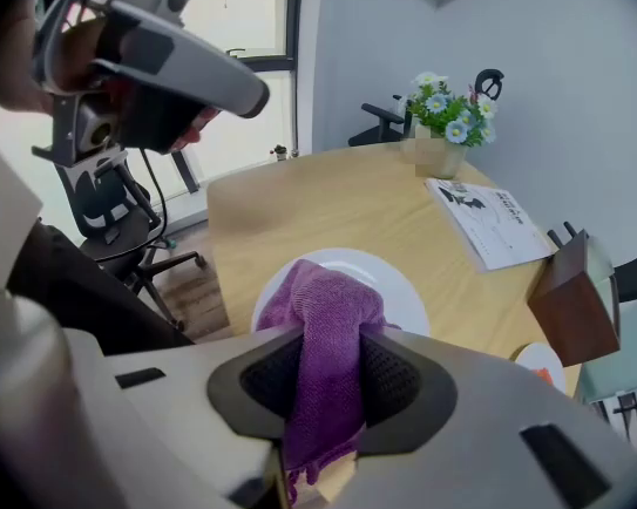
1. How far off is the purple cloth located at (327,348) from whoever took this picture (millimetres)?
86 mm
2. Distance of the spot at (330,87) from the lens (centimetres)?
89.0 cm
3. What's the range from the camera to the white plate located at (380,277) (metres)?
0.171 m
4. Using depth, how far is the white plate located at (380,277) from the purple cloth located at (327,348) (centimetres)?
10.6 cm
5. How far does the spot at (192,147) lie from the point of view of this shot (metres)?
1.078 m
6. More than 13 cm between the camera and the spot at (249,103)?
no
